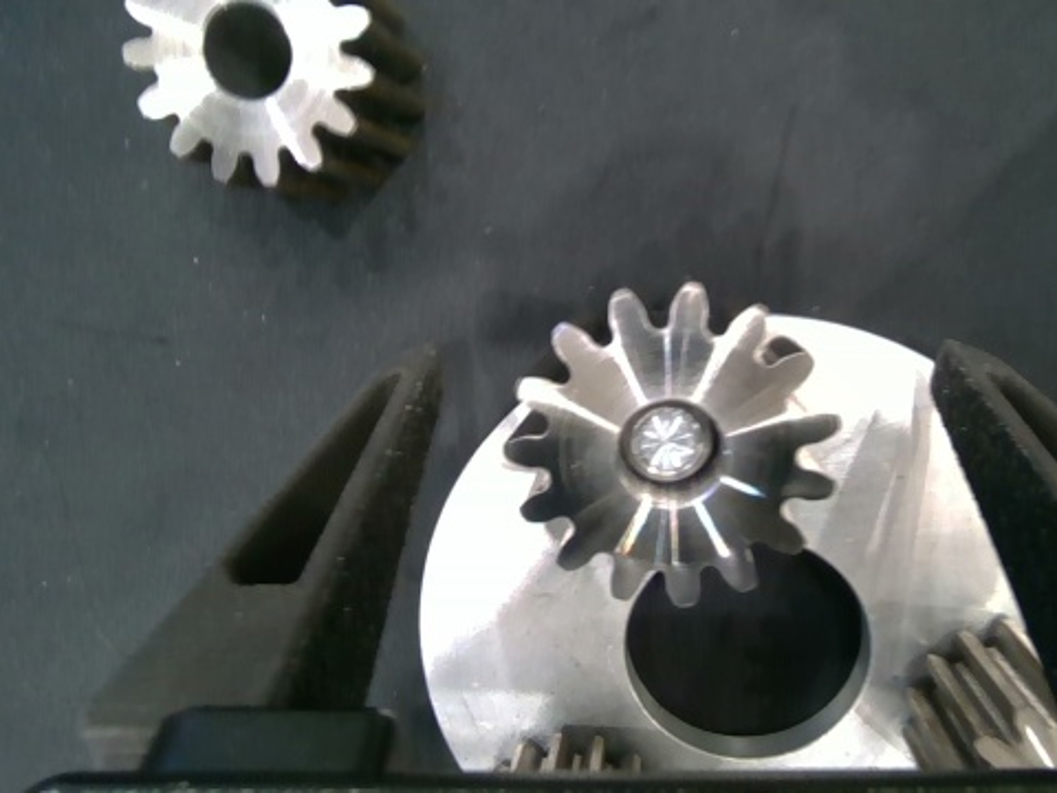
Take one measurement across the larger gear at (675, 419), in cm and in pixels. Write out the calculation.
Physical size ~ 4.5 cm
Edges: (656, 571), (692, 284)
Size in pixels = sqrt((692 - 656)**2 + (571 - 284)**2) = 289 px
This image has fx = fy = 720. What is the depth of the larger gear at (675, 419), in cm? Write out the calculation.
Depth = focal length * physical size / size in pixels = 720 * 4.5 / 289 = 11.2 cm
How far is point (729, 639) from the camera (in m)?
0.153
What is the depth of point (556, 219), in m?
0.143
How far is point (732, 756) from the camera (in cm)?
15.2
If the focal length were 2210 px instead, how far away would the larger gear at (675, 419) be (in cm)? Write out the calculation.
Depth = focal length * physical size / size in pixels = 2210 * 4.5 / 289 = 34.4 cm
